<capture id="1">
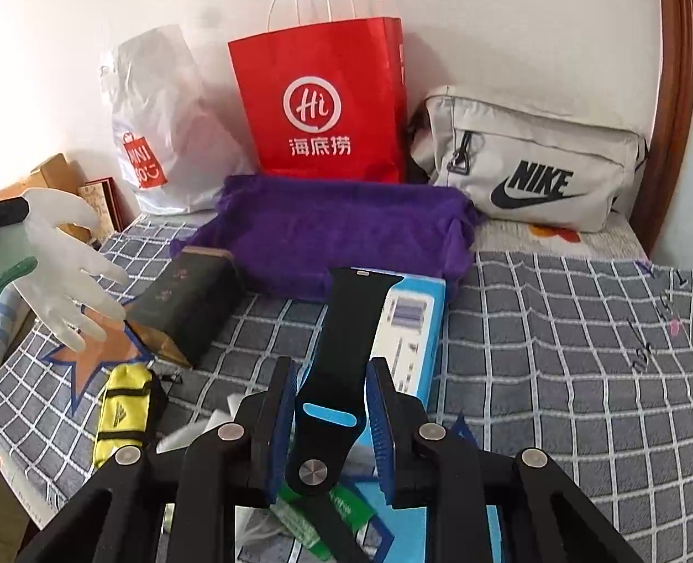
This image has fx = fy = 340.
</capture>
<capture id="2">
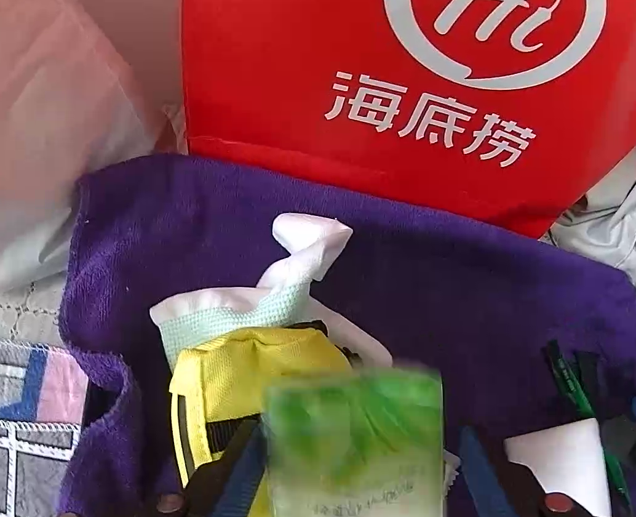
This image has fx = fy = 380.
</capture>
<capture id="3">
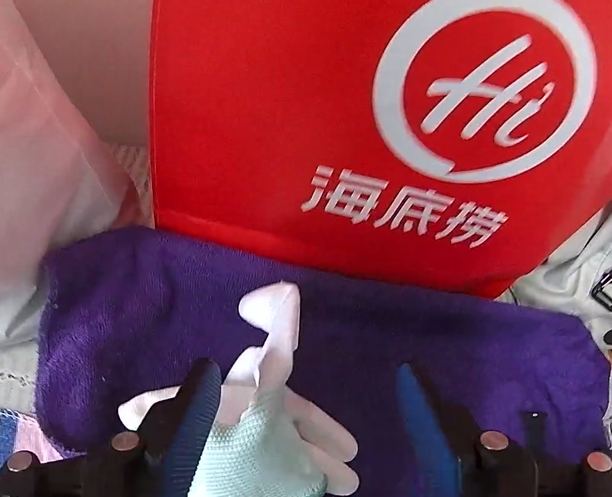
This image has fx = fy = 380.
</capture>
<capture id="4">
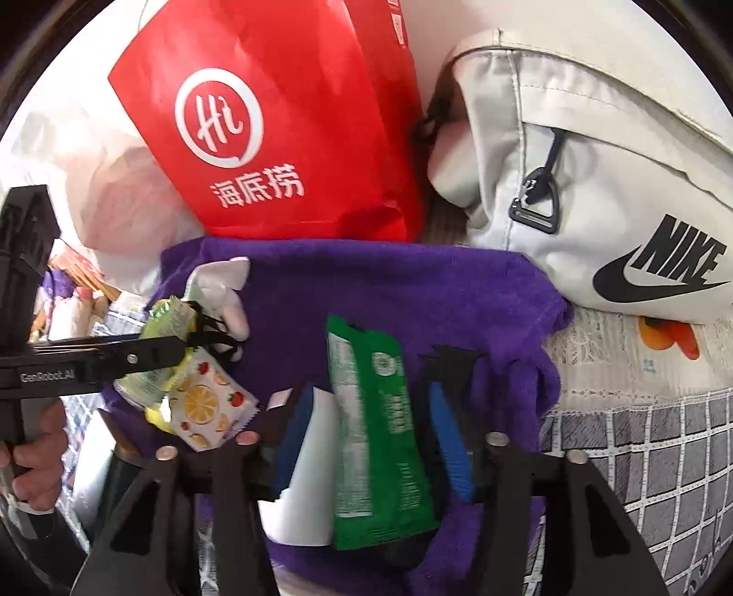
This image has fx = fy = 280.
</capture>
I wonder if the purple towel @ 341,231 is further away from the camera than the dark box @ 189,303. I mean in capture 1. Yes.
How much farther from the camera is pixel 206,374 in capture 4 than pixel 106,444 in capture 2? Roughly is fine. 6 centimeters.
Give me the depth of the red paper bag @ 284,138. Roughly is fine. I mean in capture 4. 15 centimeters.
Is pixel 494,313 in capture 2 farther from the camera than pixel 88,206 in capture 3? Yes.
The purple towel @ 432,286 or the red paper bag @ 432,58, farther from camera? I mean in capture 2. The purple towel.
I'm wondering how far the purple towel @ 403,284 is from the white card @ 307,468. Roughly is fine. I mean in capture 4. 14 centimeters.
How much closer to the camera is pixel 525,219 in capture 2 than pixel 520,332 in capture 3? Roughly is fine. 3 centimeters.
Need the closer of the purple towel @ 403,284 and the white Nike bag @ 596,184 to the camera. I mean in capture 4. The white Nike bag.
